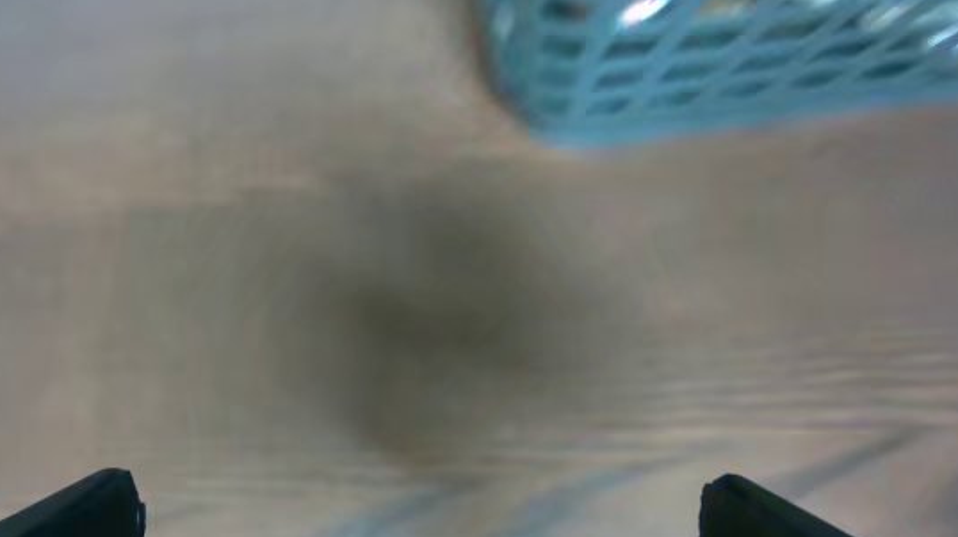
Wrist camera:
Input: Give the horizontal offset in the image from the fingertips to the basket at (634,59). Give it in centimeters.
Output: 9.9 cm right
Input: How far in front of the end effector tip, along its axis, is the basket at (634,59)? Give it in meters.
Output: 0.216 m
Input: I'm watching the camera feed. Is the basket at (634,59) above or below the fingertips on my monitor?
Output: above
